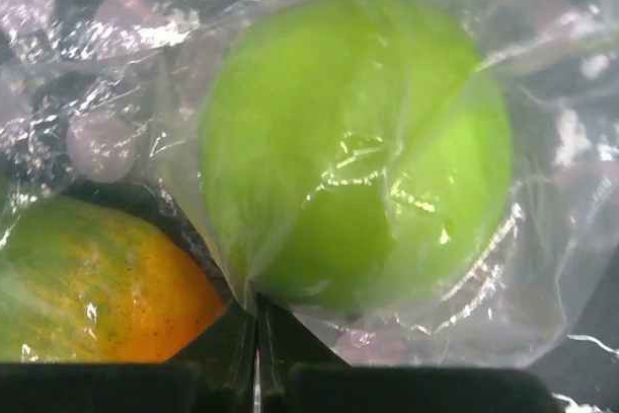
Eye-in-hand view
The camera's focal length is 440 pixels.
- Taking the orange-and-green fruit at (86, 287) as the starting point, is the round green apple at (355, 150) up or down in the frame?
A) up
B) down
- A)
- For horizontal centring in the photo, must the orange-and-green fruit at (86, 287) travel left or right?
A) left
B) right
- B)
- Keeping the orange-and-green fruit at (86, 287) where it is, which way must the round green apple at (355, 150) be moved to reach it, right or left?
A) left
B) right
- A)
